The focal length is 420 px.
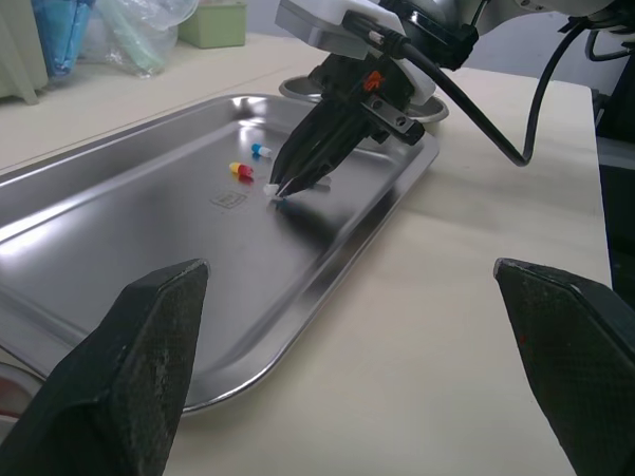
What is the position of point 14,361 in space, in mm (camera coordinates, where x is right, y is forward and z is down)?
(-109, 148, 44)

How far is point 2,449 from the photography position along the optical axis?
0.053m

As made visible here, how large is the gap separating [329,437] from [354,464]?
0.013m

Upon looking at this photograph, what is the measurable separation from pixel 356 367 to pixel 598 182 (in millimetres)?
285

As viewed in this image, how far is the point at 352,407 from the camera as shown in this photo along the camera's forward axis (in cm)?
16.1

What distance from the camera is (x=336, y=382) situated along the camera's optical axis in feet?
0.559

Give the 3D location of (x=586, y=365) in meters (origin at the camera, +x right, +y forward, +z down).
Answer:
(0.045, 0.069, 0.021)

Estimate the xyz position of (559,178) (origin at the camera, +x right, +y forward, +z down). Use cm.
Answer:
(19.7, 33.4, -4.8)

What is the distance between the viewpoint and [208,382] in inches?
5.51

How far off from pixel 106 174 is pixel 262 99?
16.7 cm

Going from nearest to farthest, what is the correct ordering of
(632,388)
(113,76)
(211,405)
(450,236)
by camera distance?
(632,388)
(211,405)
(450,236)
(113,76)

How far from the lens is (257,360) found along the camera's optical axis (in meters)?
0.149

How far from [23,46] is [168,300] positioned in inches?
18.81

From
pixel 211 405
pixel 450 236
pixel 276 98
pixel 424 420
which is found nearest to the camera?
pixel 211 405

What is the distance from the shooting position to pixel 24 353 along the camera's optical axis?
0.472ft

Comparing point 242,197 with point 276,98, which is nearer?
point 242,197

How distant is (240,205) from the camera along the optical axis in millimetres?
283

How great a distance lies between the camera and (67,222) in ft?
0.838

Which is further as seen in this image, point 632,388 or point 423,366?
point 423,366

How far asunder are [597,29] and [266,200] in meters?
0.245

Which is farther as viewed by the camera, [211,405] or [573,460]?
[211,405]

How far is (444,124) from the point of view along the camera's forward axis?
427 mm

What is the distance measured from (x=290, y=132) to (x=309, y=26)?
195 millimetres
